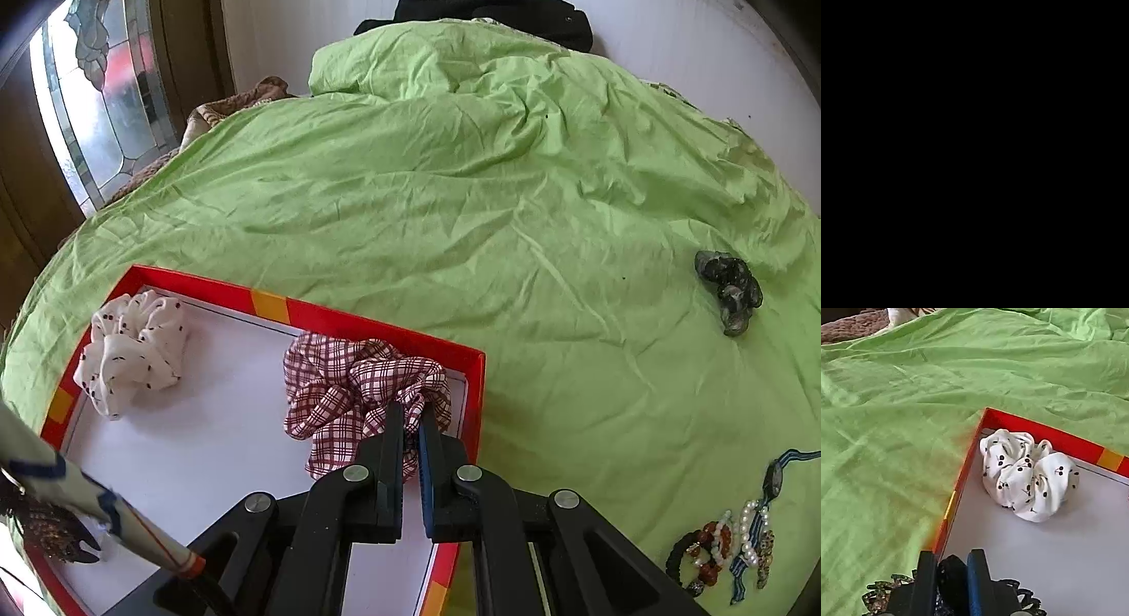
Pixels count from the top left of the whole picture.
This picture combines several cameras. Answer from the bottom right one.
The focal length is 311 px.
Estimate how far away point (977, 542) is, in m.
0.21
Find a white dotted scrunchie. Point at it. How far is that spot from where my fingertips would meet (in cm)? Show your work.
Where the fingertips would meet: pixel (950, 561), depth ≈ 13.1 cm
White dotted scrunchie: pixel (1026, 480), depth ≈ 21.3 cm
Ahead = object depth − fingertip depth = 21.3 − 13.1 = 8.2 cm
Right of the fingertips ≈ 5.3 cm
Down from the fingertips ≈ -3.5 cm
Total distance = √(ahead² + right² + down²) = √(8.2² + 5.3² + (-3.5)²) = 10.4 cm
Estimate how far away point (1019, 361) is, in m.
0.44
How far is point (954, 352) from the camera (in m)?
0.43
